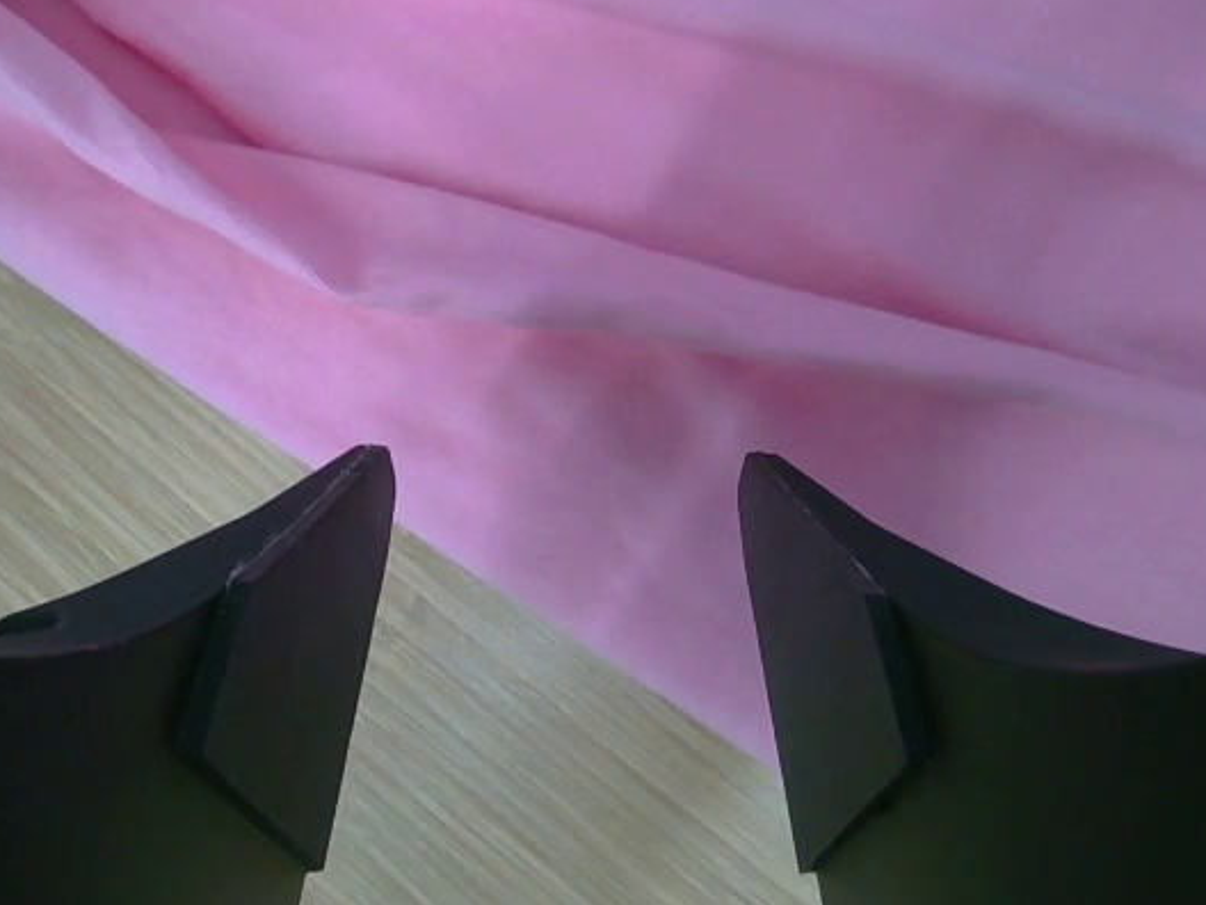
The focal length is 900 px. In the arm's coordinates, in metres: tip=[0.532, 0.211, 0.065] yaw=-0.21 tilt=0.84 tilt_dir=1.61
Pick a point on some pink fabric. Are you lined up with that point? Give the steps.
Pink fabric: at (581, 161)
Going straight down, the gripper lands at: (616, 435)
Gap right in the image: about -0.007 m
Gap up in the image: about 0.058 m
Image right, in the arm's axes = (cos(yaw), sin(yaw)) = (cos(-0.21), sin(-0.21)) = (0.978, -0.208)
Image up, in the arm's axes = (-sin(yaw), cos(yaw)) = (0.208, 0.978)
Move = gap right * image right + gap up * image up = -0.007 * (0.978, -0.208) + 0.058 * (0.208, 0.978) = (0.005, 0.058) m
Goal = tip + move = (0.532, 0.211) + (0.005, 0.058) = (0.537, 0.269) m
Length of the move = sqrt(0.005^2 + 0.058^2) = 0.058 m
Lined up (within 0.02 m)? 0.058 >= 0.02, so no
